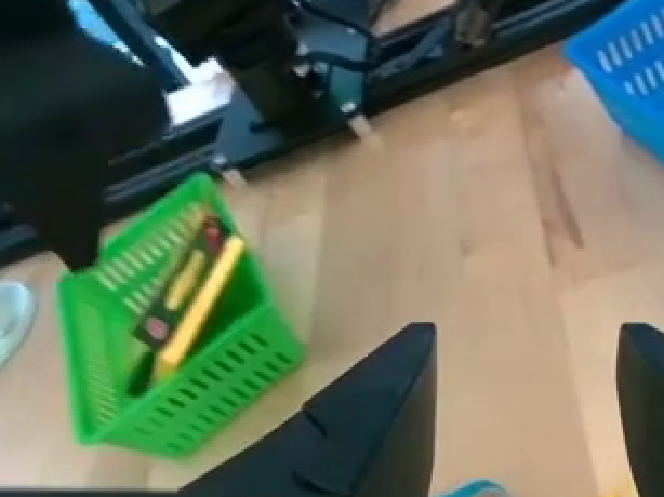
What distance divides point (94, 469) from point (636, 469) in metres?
0.388

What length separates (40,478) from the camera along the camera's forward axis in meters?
0.446

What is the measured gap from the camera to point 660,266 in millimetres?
305

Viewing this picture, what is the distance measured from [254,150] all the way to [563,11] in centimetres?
23.7

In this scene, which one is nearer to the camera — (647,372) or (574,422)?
(647,372)

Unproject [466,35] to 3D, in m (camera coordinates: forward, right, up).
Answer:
(0.459, 0.090, 0.143)

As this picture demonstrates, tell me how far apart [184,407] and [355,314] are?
9.8 centimetres

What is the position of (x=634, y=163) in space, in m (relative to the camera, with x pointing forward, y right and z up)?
(0.354, 0.162, 0.046)

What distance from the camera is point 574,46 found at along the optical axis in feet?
1.151

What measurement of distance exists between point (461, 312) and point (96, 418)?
0.619ft

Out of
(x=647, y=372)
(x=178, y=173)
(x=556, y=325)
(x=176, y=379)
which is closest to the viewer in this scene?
(x=647, y=372)

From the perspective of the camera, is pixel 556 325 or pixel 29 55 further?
pixel 556 325

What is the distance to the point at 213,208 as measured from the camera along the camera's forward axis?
439mm

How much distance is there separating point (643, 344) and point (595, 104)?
0.344 meters

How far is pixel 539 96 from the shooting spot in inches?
16.94

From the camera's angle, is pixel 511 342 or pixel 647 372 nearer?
pixel 647 372

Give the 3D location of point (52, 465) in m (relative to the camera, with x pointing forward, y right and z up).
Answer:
(0.447, -0.160, -0.127)

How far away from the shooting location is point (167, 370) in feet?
1.184

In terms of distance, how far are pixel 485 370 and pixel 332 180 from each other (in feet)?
0.680

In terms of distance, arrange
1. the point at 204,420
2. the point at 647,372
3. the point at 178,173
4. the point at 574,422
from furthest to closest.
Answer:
the point at 178,173, the point at 204,420, the point at 574,422, the point at 647,372

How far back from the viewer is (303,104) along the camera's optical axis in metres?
0.514

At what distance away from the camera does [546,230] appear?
1.172 feet

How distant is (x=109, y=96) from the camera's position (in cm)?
20.9
